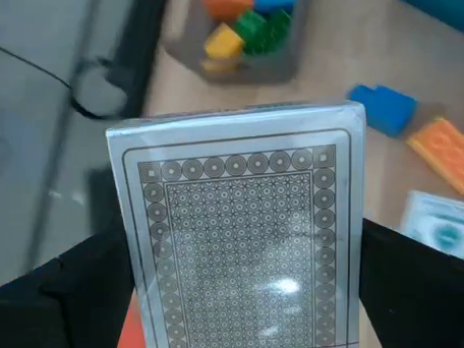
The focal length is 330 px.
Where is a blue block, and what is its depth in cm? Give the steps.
Position in the image: (391, 107)
Edges: (348, 94), (409, 120)
Size in pixels = sqrt((409 - 348)**2 + (120 - 94)**2) = 66 px
Physical size ~ 5.9 cm
Distance from the camera = focal length * physical size / size in pixels = 330 * 5.9 / 66 = 29.5 cm
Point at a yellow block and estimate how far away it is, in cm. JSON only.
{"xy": [223, 46], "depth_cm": 38.2}
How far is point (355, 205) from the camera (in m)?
0.085
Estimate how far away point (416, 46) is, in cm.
33.0
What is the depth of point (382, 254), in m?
0.082
